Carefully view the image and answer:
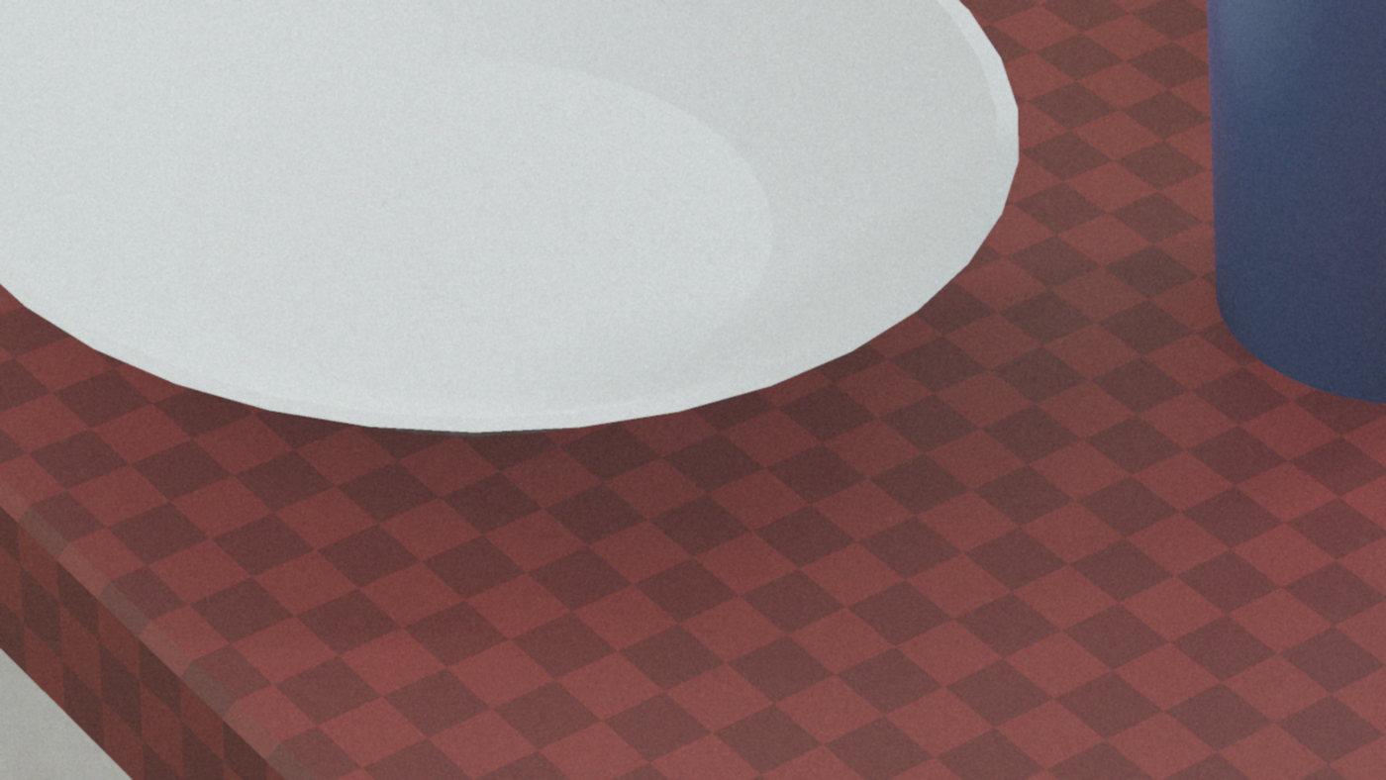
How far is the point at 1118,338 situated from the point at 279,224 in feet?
0.392

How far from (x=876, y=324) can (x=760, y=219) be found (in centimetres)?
5.8

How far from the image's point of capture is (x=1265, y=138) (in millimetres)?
654

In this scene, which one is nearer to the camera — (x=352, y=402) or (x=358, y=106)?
(x=352, y=402)

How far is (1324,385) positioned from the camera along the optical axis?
0.674 metres

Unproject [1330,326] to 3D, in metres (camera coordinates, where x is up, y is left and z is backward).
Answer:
(0.009, -0.087, -0.666)

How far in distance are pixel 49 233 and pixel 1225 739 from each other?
0.177 metres

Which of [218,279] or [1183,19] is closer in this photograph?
[218,279]

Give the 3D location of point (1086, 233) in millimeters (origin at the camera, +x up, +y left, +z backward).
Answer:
(23, -57, -704)

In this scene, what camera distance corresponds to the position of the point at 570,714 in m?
0.613

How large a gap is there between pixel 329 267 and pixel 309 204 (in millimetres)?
16

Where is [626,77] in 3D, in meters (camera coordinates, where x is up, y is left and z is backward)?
(0.046, 0.010, -0.725)

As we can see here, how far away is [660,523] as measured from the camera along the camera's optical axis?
25.40 inches

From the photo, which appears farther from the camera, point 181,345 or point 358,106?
point 358,106

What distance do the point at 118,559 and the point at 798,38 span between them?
144 millimetres

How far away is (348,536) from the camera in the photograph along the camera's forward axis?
64.1 cm

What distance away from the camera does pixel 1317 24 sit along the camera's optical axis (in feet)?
2.083

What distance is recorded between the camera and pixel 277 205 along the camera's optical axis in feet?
2.282

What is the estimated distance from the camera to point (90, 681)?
64.2 cm

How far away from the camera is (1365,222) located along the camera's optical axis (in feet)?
2.138

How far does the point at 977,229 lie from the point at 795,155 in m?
0.051
